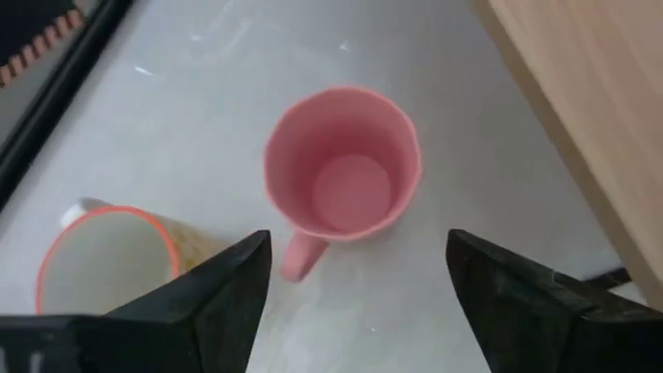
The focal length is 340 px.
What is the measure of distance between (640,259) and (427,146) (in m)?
0.18

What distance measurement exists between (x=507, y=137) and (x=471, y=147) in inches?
1.17

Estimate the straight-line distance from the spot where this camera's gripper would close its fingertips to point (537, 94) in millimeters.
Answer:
93

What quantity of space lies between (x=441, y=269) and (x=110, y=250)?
0.746 feet

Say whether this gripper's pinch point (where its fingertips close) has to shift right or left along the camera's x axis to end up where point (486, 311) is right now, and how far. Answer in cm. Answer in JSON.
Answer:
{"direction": "right", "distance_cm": 3.0}

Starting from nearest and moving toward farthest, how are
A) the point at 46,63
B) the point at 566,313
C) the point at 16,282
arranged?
the point at 566,313, the point at 16,282, the point at 46,63

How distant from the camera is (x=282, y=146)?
209mm

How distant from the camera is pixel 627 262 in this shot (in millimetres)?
123

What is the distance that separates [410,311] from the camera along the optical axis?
25.7cm

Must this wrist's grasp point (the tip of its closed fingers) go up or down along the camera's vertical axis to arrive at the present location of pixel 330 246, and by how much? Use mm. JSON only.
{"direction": "down", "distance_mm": 27}

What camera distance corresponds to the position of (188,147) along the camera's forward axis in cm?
31.0

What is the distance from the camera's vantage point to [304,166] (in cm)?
24.8

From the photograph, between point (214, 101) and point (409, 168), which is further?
point (214, 101)

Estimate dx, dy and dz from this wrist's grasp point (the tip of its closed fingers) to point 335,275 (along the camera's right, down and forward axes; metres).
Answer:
(-0.009, 0.050, 0.160)

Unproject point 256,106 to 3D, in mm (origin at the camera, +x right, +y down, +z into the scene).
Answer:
(-72, -77, 310)

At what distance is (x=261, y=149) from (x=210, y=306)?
0.25 meters

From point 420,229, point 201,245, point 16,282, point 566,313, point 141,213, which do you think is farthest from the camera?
point 16,282

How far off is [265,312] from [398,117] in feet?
0.61

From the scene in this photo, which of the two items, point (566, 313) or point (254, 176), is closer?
point (566, 313)

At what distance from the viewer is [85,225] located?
7.58 inches

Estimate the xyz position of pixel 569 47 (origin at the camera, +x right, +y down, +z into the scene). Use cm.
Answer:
(9.4, -5.7, 13.2)

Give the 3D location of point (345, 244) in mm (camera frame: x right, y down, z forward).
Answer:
(9, 44, 274)

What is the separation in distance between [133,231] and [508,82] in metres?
0.30

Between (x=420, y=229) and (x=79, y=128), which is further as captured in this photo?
(x=79, y=128)

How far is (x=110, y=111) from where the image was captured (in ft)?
1.08

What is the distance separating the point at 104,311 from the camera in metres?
0.19

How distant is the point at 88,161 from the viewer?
0.32 m
